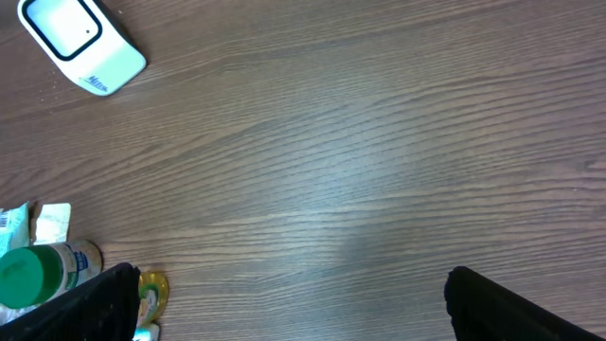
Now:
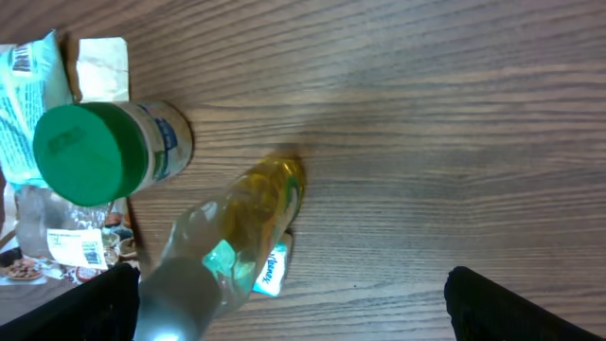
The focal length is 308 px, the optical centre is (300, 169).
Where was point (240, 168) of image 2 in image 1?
hidden
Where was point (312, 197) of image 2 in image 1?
[173, 297]
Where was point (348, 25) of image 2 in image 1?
[190, 194]
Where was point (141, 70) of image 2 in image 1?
[77, 221]
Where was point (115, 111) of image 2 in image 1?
[48, 250]
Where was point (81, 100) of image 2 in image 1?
[35, 242]
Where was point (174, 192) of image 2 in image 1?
hidden
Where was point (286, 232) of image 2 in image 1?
[154, 323]
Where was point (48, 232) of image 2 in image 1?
out of view
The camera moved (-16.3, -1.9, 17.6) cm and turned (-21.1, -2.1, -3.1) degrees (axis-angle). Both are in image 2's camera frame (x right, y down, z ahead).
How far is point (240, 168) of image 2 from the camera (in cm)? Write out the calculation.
In image 1: hidden, so can't triangulate
Estimated depth ≈ 26.1 cm
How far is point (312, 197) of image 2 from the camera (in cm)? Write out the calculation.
In image 1: (173, 297)
Lens distortion: small
With the camera's turn undone = (173, 297) rotated by (21.1, 2.1, 3.1) degrees = (191, 170)
Disparity in x = 191 - 312 = -121 px
Pixels from centre = 191 - 300 = -109 px
Depth = (focal length · move right - pixels from centre · move ahead) / disparity = (308 · (-16.3) - (-109) · 17.6) / (-121) = (-5020.4 - (-1918.4)) / (-121) = -3102 / (-121) = 25.6 cm
